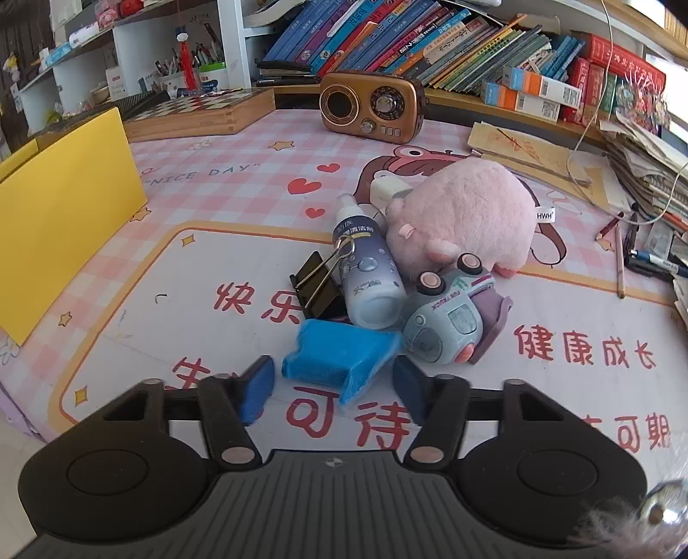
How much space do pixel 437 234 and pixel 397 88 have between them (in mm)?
263

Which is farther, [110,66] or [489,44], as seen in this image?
[110,66]

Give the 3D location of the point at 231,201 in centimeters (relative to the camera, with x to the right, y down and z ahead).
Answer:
(-9.8, -8.3, 29.6)

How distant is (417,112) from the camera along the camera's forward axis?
34.3 cm

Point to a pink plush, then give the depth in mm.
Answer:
[465,219], 166 mm

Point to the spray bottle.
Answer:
(370, 274)

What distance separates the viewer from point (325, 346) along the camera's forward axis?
0.451 ft

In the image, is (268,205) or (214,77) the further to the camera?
(214,77)

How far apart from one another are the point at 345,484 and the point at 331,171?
1.049 feet

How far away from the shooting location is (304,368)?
14.2 cm

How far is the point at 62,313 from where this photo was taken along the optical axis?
0.20m

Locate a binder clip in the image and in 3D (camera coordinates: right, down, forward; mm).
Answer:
(318, 284), at (-8, -1, 192)

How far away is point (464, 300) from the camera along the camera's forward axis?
14.9cm

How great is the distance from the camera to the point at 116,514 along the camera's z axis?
3.4 centimetres

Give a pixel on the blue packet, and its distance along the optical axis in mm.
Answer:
(339, 365), 130 mm

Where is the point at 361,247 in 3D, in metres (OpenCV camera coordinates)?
(0.017, -0.022, 0.183)

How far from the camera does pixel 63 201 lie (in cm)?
20.2

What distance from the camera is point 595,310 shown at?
0.18m

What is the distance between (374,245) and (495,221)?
0.07 meters

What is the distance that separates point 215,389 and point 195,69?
910 mm

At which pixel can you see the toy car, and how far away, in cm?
(452, 318), 14.5 cm

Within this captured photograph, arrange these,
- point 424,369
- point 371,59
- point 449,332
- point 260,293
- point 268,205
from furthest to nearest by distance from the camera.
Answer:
point 371,59, point 268,205, point 260,293, point 424,369, point 449,332
